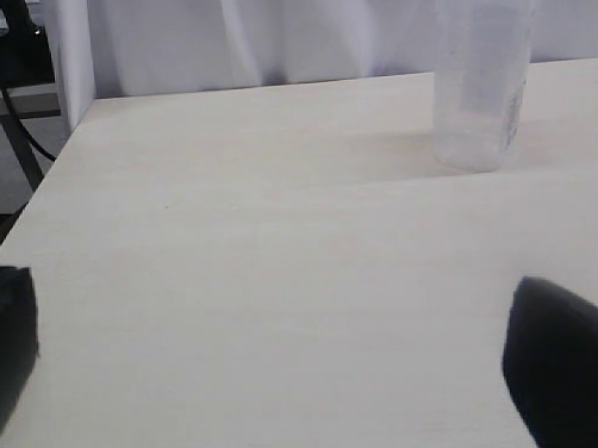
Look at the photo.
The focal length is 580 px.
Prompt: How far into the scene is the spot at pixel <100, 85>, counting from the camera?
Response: 66.9 cm from the camera.

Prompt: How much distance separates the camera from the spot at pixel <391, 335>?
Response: It's roughly 35.8 cm from the lens.

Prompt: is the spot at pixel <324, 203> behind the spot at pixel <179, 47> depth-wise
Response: no

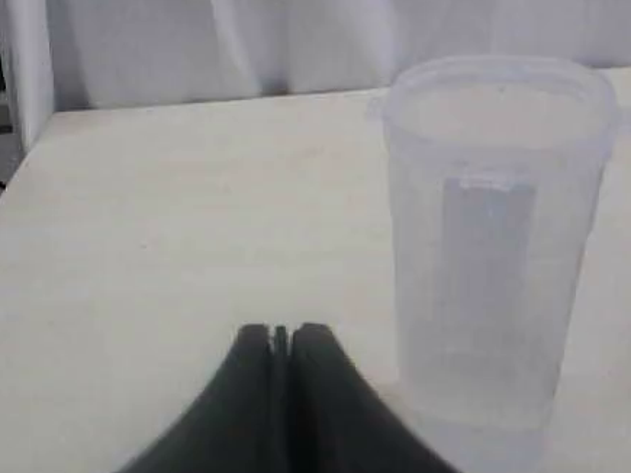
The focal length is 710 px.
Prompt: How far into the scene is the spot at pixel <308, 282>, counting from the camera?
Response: 43.9 cm from the camera.

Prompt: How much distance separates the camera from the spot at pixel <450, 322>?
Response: It's roughly 26.8 cm from the lens.

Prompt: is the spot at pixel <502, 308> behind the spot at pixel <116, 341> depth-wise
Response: no

